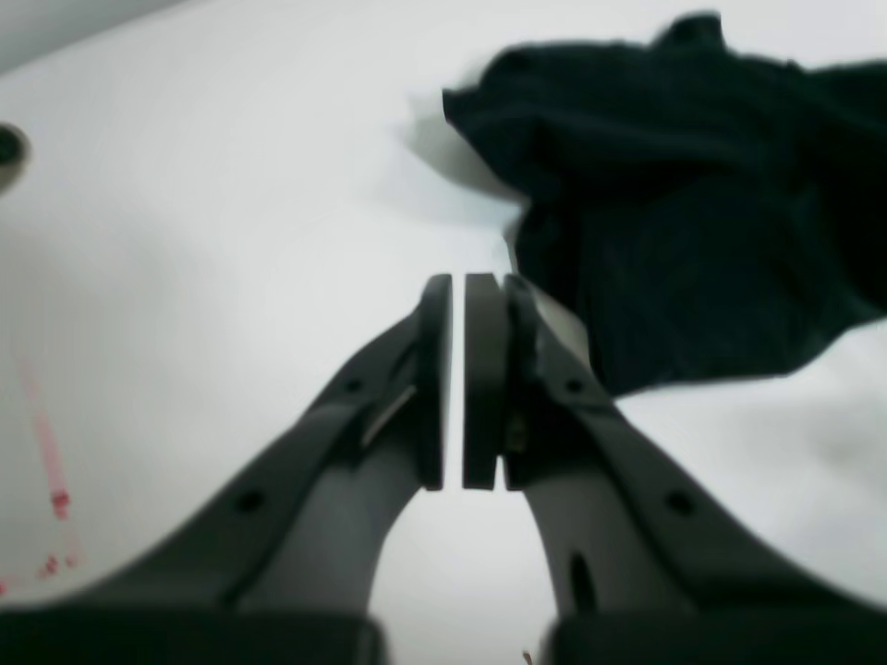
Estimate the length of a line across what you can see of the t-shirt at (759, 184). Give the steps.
Physical size ~ 21.6 cm
Edges: (735, 53), (793, 370)
Apparent size = sqrt((793 - 735)**2 + (370 - 53)**2) = 322 px
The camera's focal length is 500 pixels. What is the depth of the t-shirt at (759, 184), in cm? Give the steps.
Distance from the camera = focal length * physical size / apparent size = 500 * 21.6 / 322 = 33.5 cm
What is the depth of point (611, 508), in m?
0.066
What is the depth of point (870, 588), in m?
0.283
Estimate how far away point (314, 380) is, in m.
0.318
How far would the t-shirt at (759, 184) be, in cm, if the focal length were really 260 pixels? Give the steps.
Distance from the camera = focal length * physical size / apparent size = 260 * 21.6 / 322 = 17.4 cm
